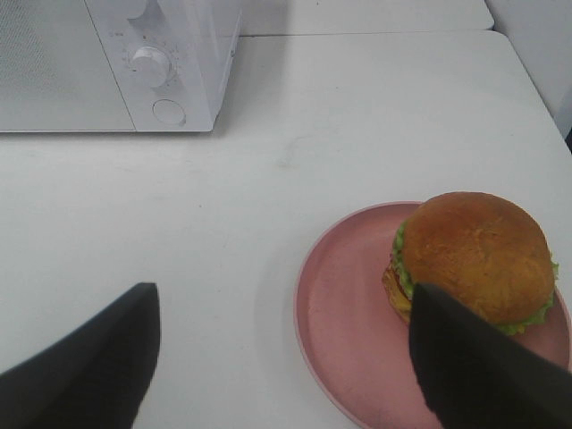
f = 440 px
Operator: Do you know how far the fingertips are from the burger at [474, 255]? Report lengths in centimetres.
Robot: Distance is 21.0 centimetres.
